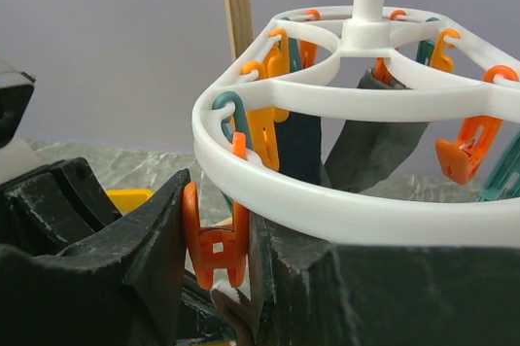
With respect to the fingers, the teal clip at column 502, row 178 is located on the right.
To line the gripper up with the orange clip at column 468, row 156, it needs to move 5 in to the right.
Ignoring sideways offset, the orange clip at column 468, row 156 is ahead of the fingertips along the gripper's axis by 1 in.
